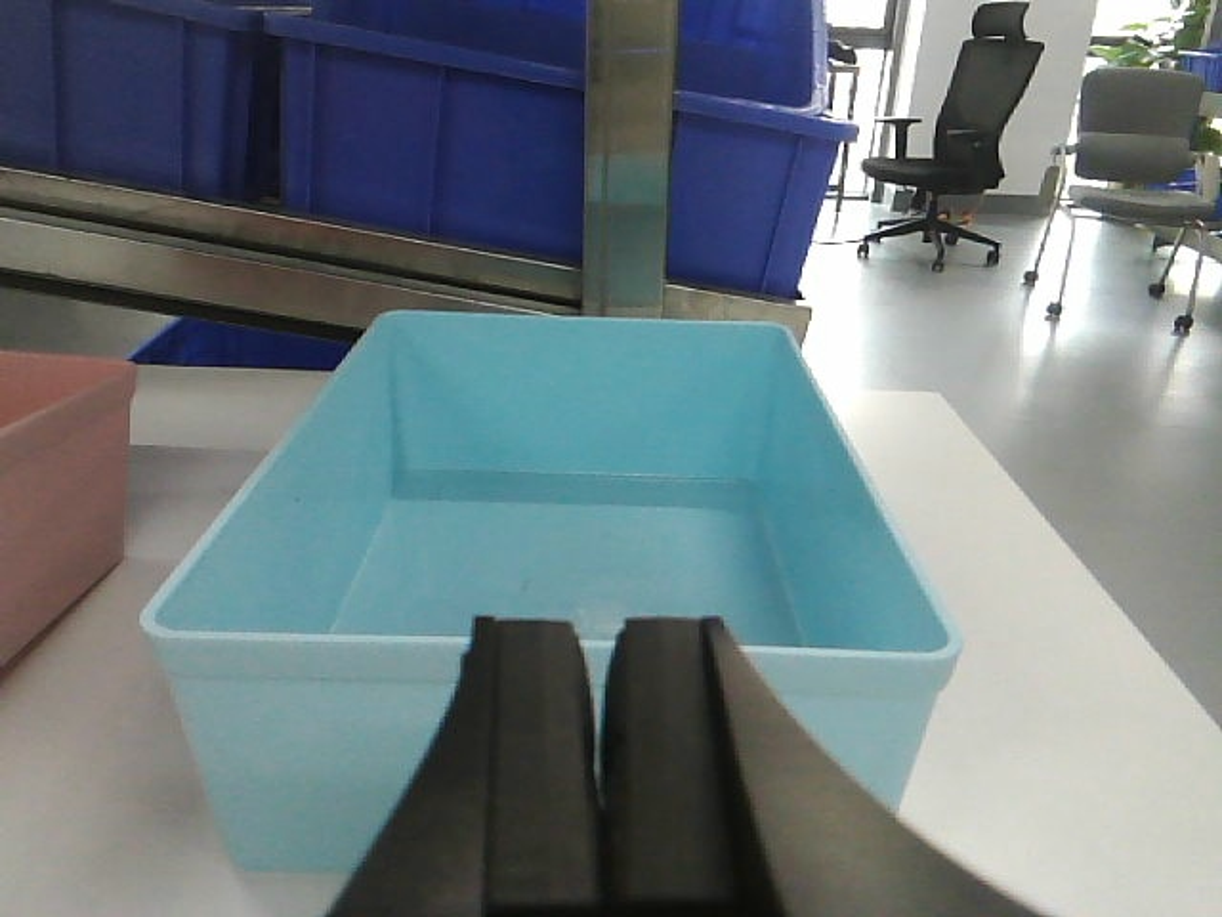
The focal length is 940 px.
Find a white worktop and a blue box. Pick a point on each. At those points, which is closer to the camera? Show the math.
White worktop: at (1032, 669), depth ≈ 44.1 cm
Blue box: at (270, 726), depth ≈ 28.9 cm
Compare the depths: 28.9 < 44.1
Closer: blue box
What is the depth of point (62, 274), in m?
0.743
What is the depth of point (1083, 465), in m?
2.096
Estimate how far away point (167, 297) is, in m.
0.752
